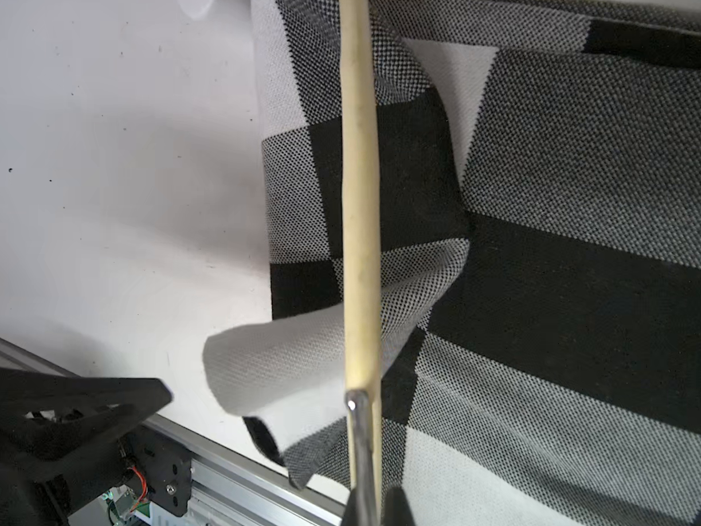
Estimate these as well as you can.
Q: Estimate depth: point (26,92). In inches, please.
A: 15.7in.
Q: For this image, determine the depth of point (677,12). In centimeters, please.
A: 16.6cm.
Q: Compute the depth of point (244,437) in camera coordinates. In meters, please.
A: 0.333m.
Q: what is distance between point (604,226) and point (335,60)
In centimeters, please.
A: 16.1cm.
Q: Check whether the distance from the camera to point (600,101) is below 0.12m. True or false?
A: False.
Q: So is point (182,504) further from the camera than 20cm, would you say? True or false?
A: True.
